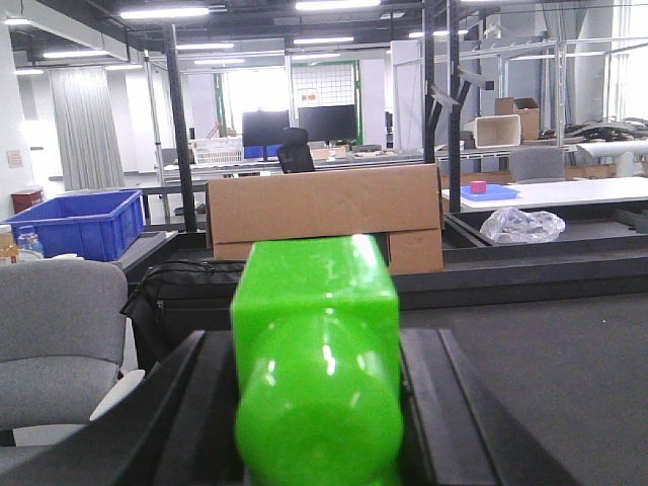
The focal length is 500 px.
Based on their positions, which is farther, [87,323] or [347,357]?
[87,323]

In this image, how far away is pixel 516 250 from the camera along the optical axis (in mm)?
1218

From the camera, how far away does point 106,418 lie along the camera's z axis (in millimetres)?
79

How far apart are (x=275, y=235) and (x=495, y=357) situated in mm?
439

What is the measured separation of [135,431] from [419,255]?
3.094ft

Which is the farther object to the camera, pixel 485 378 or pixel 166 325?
pixel 166 325

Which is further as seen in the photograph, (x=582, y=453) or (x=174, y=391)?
(x=582, y=453)

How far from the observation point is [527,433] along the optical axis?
7.3cm

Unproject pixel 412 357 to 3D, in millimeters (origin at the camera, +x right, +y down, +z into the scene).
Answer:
(18, 25, 92)

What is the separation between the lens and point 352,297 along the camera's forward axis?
0.287ft

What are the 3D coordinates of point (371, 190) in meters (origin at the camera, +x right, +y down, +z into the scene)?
(0.113, -0.058, 0.958)

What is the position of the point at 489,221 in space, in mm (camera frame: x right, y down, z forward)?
(615, 2, 1738)

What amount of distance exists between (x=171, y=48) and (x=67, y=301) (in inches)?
39.75

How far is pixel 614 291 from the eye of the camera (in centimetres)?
99.2

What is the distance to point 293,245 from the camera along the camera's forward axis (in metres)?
0.11

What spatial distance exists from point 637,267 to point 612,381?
38.3 centimetres

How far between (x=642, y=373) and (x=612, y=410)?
0.395ft

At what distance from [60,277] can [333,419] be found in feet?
4.11

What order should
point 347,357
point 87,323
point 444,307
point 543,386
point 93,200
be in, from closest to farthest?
point 347,357, point 543,386, point 444,307, point 87,323, point 93,200

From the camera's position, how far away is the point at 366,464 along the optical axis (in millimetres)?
77

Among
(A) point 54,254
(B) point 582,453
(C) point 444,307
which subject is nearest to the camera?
(B) point 582,453

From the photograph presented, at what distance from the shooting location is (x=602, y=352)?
77.6 centimetres

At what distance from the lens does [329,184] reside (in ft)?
3.12
